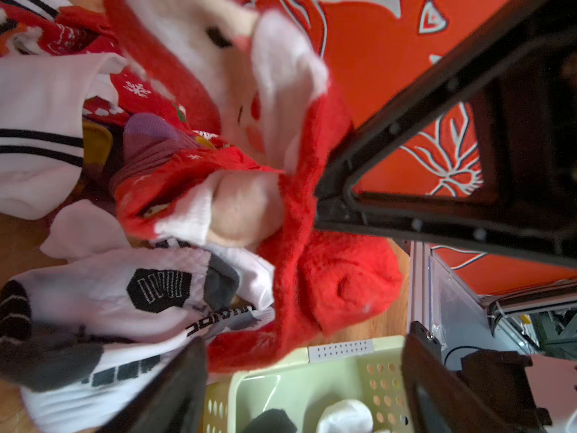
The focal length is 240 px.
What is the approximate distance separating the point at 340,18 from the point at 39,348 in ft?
1.615

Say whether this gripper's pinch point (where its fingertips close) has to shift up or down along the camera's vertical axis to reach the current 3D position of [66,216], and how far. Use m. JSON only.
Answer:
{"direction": "up", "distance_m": 0.048}

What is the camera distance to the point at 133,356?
0.560 feet

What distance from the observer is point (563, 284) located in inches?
19.11

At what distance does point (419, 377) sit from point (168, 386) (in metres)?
0.077

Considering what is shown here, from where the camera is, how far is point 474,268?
1.832 feet

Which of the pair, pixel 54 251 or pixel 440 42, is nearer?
pixel 54 251

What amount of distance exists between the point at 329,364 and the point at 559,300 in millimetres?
568

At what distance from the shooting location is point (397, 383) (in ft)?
0.883

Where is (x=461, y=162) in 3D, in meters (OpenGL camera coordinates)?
(0.324, 0.094, -0.432)

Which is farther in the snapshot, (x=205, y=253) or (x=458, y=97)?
(x=205, y=253)

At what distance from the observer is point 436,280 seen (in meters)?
0.517

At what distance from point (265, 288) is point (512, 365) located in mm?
300

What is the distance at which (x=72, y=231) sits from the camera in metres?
0.185

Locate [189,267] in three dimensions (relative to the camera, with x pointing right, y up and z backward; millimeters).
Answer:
(-83, -40, -212)

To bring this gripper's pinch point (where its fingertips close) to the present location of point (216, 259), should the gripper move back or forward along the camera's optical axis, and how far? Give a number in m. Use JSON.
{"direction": "forward", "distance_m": 0.122}

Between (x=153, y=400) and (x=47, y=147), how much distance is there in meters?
0.205

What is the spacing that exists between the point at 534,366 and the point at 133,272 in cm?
42.0

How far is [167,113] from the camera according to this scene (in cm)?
27.6

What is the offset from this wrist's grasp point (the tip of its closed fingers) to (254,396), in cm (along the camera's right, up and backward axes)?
(-3.6, -10.9, -13.6)

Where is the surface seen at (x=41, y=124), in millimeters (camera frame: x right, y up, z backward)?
(-180, 63, -186)

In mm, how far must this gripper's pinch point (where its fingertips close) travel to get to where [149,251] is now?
160

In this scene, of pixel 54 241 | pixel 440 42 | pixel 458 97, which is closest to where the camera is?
pixel 458 97

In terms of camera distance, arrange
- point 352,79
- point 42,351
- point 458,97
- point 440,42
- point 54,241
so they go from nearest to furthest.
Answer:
point 458,97
point 42,351
point 54,241
point 440,42
point 352,79

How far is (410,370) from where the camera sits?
0.276 ft

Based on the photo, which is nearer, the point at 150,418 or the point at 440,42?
the point at 150,418

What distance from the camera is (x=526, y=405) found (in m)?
0.245
